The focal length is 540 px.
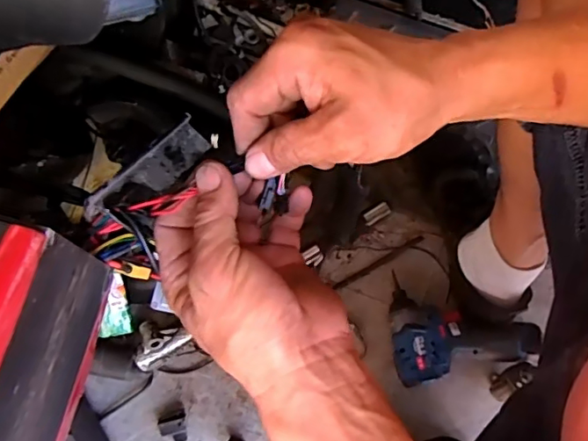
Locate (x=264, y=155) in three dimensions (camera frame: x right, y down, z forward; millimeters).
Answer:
(-17, -37, 310)

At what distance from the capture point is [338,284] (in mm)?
762

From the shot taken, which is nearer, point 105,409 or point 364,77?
point 364,77

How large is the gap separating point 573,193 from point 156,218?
325 mm

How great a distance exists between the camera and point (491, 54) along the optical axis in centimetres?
28.3

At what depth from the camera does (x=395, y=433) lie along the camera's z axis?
0.921 ft

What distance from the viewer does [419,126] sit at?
28.5 centimetres

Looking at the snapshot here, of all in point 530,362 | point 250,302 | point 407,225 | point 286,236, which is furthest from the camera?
point 407,225

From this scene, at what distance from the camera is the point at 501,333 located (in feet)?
2.267

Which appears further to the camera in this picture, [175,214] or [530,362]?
[530,362]

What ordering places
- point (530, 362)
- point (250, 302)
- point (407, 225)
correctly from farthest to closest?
point (407, 225), point (530, 362), point (250, 302)

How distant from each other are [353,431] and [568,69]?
0.719 ft

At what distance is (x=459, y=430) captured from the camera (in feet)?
2.332

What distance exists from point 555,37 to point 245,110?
16.8 cm

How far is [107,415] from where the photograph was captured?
718 millimetres

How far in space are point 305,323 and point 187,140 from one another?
0.126 meters

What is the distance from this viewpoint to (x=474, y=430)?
2.315ft

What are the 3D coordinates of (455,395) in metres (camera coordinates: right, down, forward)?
(0.215, 0.233, 0.719)

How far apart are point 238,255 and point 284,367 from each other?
0.061 m

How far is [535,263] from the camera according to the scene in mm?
592

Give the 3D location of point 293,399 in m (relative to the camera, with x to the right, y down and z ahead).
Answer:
(0.000, 0.089, 0.270)

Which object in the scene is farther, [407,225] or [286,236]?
[407,225]

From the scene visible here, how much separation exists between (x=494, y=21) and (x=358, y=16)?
7.49 inches
